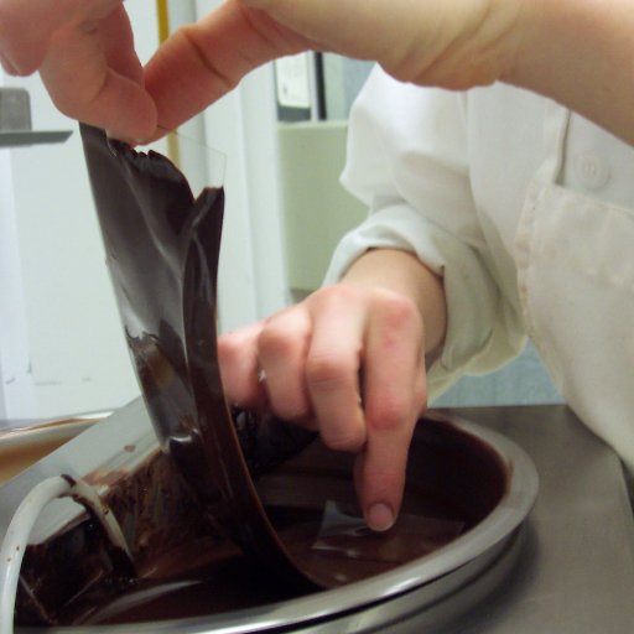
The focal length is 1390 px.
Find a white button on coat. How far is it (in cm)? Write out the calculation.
Location: (592, 171)
Opposite edges: (577, 157), (606, 183)
Size in pixels = sqrt((606 - 577)**2 + (183 - 157)**2) = 39 px
Physical size ~ 1.9 cm
Distance = focal length * physical size / size in pixels = 1390 * 1.9 / 39 = 67.7 cm
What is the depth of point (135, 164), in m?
0.54
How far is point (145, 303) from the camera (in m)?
0.56
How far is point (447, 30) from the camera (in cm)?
52.0
